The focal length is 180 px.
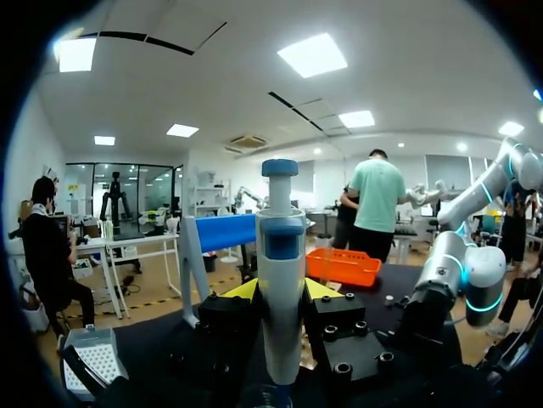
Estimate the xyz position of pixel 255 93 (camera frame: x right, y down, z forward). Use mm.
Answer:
(-358, -1738, 2184)

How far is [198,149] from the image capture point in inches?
177.81

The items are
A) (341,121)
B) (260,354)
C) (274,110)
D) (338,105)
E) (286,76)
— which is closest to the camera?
(260,354)

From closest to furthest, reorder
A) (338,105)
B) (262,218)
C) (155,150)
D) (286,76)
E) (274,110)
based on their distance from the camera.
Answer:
1. (262,218)
2. (286,76)
3. (338,105)
4. (274,110)
5. (155,150)

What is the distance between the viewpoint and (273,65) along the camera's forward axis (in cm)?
156.6

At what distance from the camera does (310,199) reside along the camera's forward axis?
601.3 centimetres

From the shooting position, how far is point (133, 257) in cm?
120.5

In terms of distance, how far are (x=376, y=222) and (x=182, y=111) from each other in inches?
128.45

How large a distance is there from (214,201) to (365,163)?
436.8 cm

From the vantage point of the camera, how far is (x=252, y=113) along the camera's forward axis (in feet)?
9.25

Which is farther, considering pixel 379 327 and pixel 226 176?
pixel 226 176

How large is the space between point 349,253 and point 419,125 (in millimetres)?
3593

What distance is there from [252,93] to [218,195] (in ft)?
11.10

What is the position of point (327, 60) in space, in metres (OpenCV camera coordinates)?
(0.502, -1.637, 1.377)

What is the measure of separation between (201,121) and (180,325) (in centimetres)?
352.4

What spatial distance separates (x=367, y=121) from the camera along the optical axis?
281.1cm

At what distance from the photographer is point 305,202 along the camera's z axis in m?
6.13

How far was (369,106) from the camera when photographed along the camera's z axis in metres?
2.32

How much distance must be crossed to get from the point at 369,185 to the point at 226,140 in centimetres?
379.2

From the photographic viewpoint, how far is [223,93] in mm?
2115

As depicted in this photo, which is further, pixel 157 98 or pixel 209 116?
pixel 209 116

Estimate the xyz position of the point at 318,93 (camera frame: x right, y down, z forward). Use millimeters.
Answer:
(554, -1729, 2170)

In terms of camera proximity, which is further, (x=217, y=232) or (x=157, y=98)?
(x=157, y=98)
